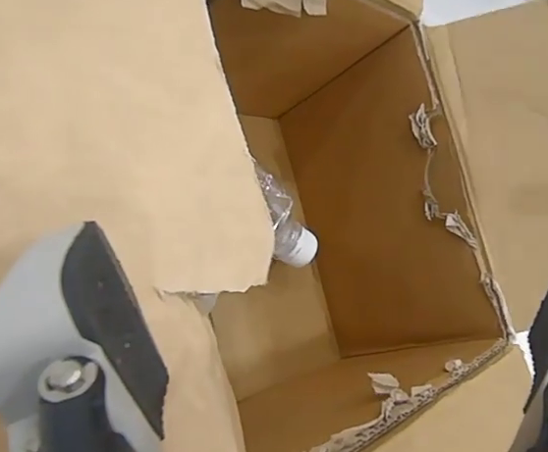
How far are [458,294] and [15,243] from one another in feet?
0.874

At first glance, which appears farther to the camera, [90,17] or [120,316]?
[90,17]

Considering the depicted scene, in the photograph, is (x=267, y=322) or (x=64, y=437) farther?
(x=267, y=322)

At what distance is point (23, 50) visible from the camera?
5.56 inches

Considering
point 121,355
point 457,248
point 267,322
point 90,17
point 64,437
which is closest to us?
point 64,437

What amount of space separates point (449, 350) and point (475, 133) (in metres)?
0.152

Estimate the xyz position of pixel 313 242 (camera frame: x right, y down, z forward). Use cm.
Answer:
(3.3, 1.4, 38.1)

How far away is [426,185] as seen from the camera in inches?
12.61

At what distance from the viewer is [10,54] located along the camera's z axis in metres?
0.139

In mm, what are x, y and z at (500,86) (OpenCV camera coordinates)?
(162, -101, 324)

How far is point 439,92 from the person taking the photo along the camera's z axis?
0.311m

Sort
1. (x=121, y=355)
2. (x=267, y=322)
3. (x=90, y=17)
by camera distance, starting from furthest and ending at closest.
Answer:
(x=267, y=322) → (x=90, y=17) → (x=121, y=355)

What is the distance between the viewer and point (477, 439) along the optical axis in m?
0.223

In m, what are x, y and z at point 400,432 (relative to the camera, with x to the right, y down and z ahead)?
(0.053, 0.088, 0.190)

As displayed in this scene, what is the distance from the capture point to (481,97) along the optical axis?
32.4 centimetres

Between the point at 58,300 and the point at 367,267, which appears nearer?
the point at 58,300

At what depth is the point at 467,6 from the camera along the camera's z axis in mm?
2895

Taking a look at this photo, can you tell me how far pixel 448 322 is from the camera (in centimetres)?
31.3

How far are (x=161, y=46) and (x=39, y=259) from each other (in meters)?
0.104

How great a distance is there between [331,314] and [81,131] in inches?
11.46

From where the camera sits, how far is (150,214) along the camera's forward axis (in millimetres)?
155

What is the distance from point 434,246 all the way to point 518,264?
0.058 metres

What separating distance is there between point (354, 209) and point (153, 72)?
230 millimetres
